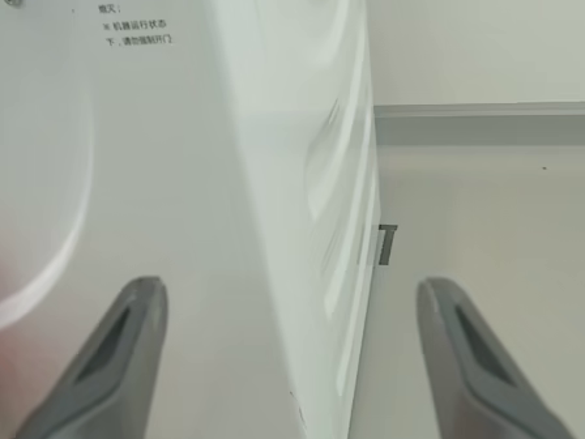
3D distance between pixel <180, 20> and pixel <384, 251>: 59.7 centimeters
pixel <307, 237> to pixel <37, 238> dist: 16.5 centimeters
depth to pixel <384, 251>: 82.2 centimeters
depth at pixel <120, 157>: 29.9 centimeters
pixel <307, 237> depth: 41.3 centimeters
depth to pixel <37, 238>: 36.0 centimeters
